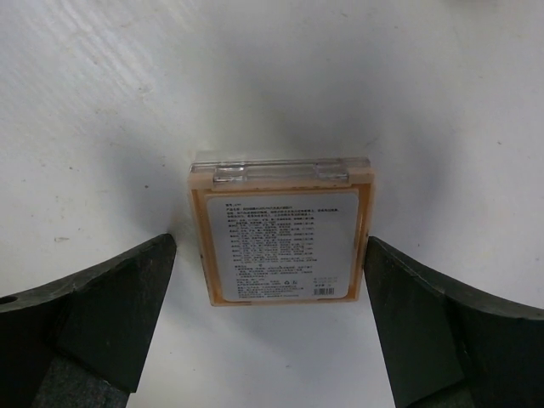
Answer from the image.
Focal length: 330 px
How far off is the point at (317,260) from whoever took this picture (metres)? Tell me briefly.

The estimated depth of the point at (317,260) from the camera is 0.141 m.

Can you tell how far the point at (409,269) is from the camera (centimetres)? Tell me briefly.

Along the camera's viewing axis, the point at (409,269) is 10.2 cm out.

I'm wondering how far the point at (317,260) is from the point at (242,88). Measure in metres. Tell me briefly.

The Euclidean distance from the point at (242,88) to the point at (317,260) measures 0.074 m.

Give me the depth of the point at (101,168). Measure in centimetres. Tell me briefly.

The distance between the lens and the point at (101,168) is 12.9 cm.

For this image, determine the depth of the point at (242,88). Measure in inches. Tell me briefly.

The point at (242,88) lies at roughly 4.5 in from the camera.

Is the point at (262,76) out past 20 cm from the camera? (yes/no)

No.

